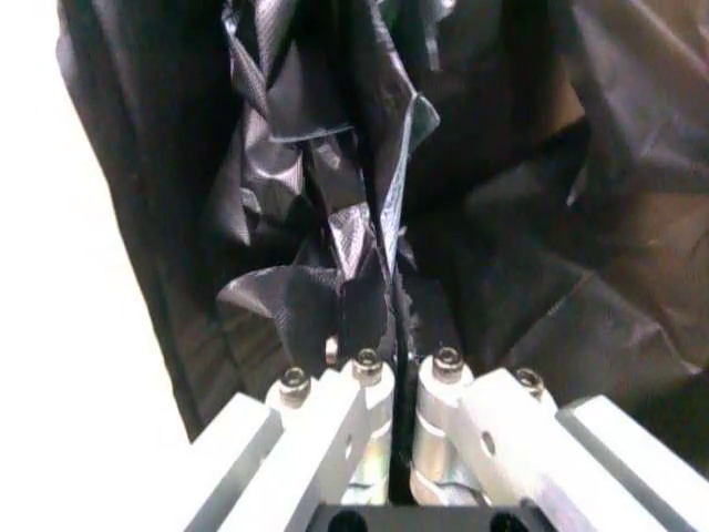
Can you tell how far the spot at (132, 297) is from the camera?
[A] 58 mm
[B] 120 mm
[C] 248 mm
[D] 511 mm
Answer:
C
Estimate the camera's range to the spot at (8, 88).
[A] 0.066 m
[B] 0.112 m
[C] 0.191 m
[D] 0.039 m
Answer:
C
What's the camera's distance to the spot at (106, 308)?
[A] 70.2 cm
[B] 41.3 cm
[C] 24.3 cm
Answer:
C
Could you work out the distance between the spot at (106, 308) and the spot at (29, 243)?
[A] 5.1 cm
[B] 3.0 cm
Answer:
A
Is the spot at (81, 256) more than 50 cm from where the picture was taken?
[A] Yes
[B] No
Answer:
B
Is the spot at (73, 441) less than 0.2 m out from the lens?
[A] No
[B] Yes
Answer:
A
